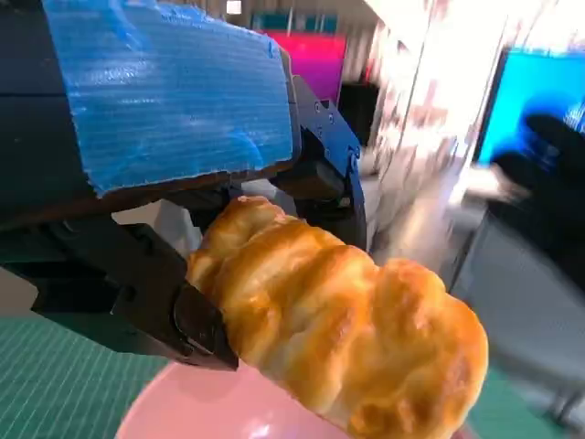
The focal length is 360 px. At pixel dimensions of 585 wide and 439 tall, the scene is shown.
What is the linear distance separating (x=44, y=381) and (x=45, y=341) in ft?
0.18

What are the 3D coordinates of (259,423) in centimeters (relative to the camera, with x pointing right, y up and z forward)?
(-2.4, -15.2, 26.7)

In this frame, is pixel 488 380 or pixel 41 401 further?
pixel 488 380

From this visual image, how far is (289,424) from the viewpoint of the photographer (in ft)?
0.89

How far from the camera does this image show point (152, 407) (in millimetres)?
203

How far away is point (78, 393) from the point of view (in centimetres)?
29.4

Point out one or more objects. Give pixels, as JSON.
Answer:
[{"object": "bread", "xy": [347, 339]}]

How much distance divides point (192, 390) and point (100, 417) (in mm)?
105

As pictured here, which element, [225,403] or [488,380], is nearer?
[225,403]

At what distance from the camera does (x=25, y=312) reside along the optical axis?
37.9 cm

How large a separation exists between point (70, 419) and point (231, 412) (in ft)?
0.42

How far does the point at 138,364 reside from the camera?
33.7 cm

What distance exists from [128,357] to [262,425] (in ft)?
0.51

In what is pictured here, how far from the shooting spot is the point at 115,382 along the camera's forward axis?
1.022ft

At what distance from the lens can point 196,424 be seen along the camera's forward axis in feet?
0.76

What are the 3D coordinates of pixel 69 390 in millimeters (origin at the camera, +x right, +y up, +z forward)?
(-185, -141, 296)

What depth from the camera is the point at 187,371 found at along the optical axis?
0.758ft
